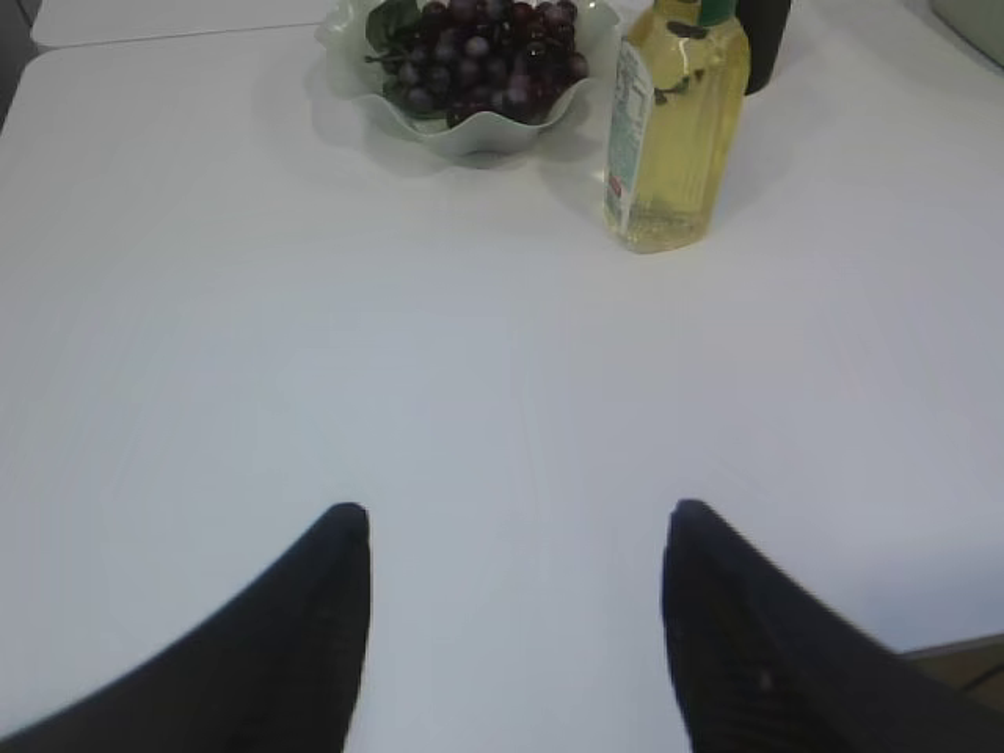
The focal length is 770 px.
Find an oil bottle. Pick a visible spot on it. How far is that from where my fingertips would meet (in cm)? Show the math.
Where the fingertips would meet: pixel (517, 554), depth ≈ 12.0 cm
Oil bottle: pixel (684, 54), depth ≈ 39.5 cm
Ahead = object depth − fingertip depth = 39.5 − 12.0 = 27.5 cm
Right of the fingertips ≈ 9.0 cm
Down from the fingertips ≈ -18.2 cm
Distance = √(ahead² + right² + down²) = √(27.5² + 9.0² + (-18.2)²) = 34.2 cm
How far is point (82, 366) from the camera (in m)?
0.439
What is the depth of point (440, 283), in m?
0.478
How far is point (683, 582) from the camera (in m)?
0.107
